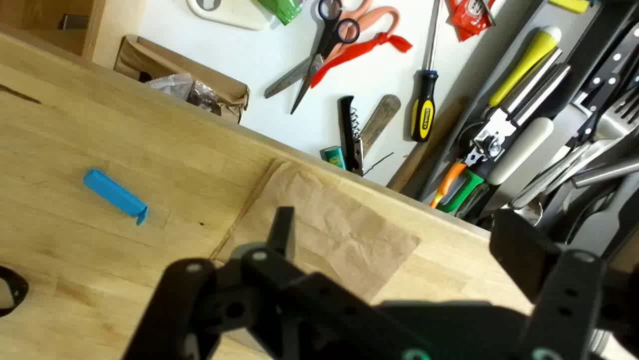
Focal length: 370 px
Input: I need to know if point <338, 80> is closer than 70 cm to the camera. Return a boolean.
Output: true
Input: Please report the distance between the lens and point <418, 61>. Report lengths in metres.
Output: The camera is 0.484 m from point <418, 61>.
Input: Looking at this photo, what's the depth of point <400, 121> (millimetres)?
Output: The depth is 517 mm.
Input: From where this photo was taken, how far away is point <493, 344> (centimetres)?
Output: Approximately 8.2 cm.
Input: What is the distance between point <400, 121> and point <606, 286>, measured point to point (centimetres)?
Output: Just about 42.4 cm.
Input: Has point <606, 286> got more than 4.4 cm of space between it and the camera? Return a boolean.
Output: true
